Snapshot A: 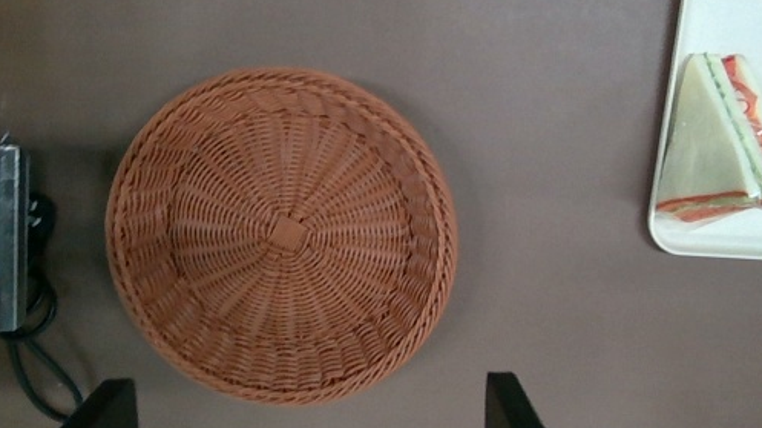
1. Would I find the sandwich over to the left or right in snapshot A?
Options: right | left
right
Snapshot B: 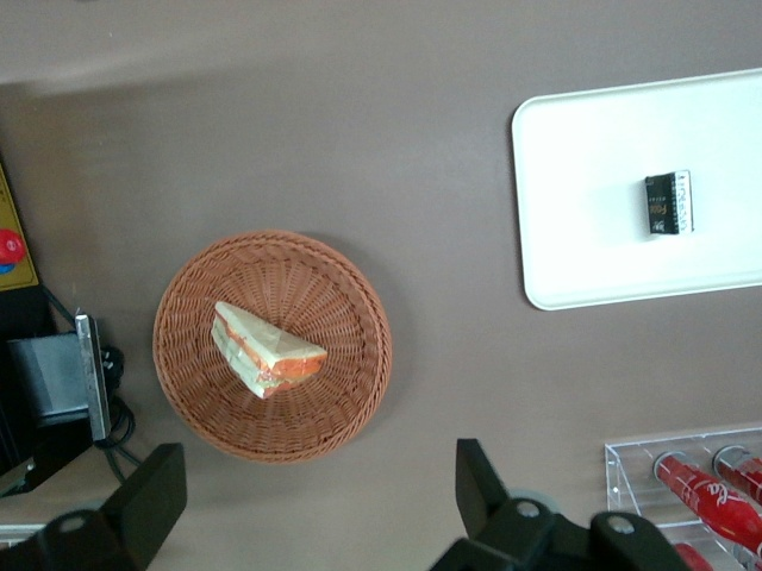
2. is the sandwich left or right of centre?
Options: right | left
left
